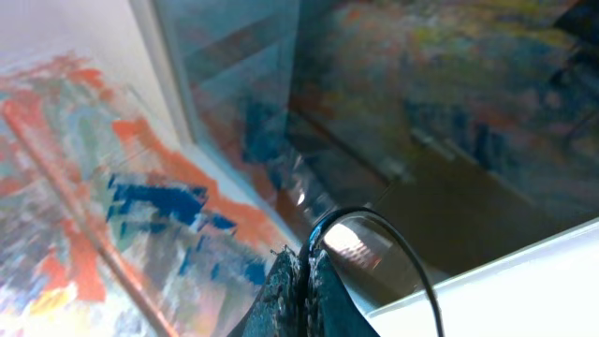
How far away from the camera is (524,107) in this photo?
159.0cm

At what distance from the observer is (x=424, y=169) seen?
131.4cm

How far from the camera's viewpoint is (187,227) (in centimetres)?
108.6

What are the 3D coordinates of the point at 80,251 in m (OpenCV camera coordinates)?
(-0.728, 0.284, 1.011)

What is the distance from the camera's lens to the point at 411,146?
1.38m

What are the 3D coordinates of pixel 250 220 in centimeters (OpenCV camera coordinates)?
(-17.1, 19.8, 112.3)

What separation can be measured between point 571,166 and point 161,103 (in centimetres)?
183.7

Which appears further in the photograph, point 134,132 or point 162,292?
point 134,132

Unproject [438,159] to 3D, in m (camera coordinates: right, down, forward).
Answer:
(0.632, -0.032, 1.349)

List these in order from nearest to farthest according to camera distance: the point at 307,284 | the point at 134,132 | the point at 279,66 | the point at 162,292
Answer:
the point at 307,284
the point at 162,292
the point at 134,132
the point at 279,66

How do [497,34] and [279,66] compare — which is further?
[497,34]

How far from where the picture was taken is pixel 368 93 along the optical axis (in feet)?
5.05

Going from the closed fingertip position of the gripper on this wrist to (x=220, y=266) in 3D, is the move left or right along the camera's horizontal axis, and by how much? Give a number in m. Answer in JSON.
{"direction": "left", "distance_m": 0.258}

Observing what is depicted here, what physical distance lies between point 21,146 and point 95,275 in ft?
2.17

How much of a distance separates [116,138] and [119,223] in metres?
0.40

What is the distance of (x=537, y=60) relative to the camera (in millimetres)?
1822

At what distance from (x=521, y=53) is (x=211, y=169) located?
6.456ft

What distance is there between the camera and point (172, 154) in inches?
49.03

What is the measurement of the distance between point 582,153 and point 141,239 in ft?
6.49

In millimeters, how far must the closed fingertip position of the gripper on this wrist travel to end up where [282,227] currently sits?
1042

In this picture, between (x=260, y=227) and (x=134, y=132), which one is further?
(x=134, y=132)

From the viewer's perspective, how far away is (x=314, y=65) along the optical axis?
5.308 feet

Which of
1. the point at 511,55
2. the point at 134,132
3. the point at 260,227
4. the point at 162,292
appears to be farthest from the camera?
the point at 511,55

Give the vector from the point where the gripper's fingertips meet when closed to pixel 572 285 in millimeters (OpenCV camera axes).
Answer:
(302, 96, 235)

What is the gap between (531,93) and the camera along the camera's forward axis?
1.66 metres

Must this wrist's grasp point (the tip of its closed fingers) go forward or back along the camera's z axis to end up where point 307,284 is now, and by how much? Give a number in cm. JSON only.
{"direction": "back", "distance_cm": 1.7}

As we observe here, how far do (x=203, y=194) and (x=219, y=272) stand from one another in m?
0.31
